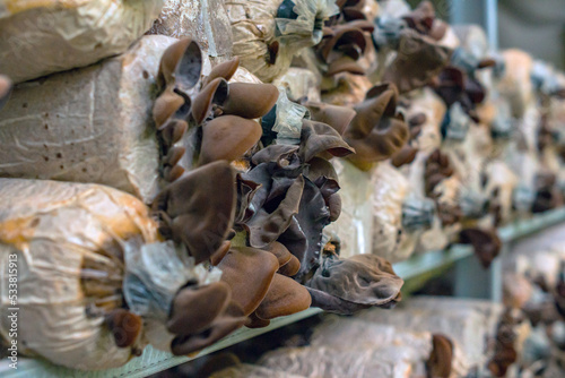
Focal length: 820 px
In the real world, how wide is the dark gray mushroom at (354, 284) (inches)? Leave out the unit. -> 1.6
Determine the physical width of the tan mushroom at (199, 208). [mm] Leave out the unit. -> 47
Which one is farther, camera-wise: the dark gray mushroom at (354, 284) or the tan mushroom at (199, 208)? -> dark gray mushroom
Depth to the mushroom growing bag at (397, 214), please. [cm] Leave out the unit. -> 80.0
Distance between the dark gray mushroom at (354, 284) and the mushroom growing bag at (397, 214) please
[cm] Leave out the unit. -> 20.7
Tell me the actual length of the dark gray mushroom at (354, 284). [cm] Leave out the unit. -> 7.1
